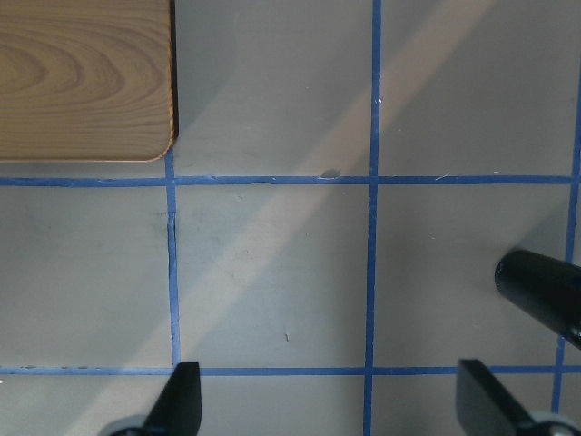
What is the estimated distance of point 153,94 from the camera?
481 mm

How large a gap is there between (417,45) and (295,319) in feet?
1.159

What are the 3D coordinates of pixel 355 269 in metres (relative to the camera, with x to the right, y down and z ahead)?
(0.074, 0.063, 0.512)

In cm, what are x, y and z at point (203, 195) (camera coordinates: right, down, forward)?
(-10.8, -2.6, 50.1)

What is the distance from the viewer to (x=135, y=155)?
48.8cm

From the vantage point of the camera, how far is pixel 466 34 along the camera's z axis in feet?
1.571

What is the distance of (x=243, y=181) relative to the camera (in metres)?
0.499

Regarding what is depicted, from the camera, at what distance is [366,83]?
0.485m

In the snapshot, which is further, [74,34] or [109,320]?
[109,320]

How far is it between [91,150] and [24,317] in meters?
0.226

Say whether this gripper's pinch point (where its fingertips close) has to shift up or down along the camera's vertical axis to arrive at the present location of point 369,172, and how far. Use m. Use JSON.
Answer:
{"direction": "up", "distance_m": 0.112}

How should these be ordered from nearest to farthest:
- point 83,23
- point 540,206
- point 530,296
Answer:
point 530,296 → point 83,23 → point 540,206

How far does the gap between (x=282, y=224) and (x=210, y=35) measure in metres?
0.232

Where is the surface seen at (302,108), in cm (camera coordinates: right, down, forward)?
(1.0, -12.6, 48.9)

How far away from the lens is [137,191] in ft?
1.640

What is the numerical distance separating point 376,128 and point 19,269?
0.463m

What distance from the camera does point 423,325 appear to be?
521 millimetres

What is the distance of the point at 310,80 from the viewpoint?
48.5 centimetres

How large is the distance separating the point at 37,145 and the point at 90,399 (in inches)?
12.60

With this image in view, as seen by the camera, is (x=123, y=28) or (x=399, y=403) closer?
(x=123, y=28)

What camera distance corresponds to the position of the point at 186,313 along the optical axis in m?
0.518

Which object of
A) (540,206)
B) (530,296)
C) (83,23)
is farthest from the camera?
(540,206)

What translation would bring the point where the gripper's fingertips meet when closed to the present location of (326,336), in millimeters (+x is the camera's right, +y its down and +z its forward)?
(28, 90, 362)

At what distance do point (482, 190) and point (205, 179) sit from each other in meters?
0.330

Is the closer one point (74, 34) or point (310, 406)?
point (74, 34)

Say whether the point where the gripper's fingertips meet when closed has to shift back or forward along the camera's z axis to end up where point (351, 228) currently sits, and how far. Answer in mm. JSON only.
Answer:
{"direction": "forward", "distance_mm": 345}

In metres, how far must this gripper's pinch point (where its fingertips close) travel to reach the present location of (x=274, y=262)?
0.352
